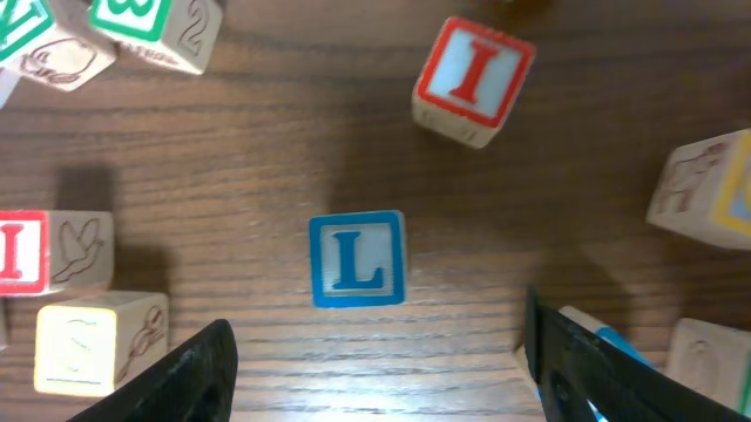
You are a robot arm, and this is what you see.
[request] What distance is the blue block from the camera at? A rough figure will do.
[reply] Roughly 0.12 metres.
